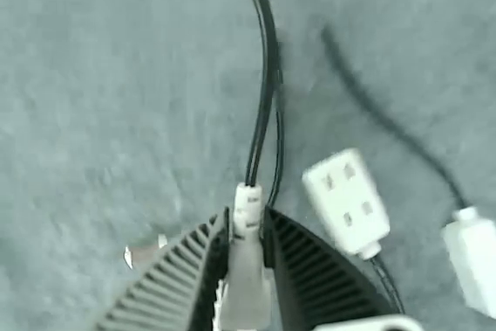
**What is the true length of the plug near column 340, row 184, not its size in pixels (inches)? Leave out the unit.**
2.2

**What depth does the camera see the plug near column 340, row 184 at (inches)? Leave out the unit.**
8.1

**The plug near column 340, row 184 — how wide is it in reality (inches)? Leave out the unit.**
1.3

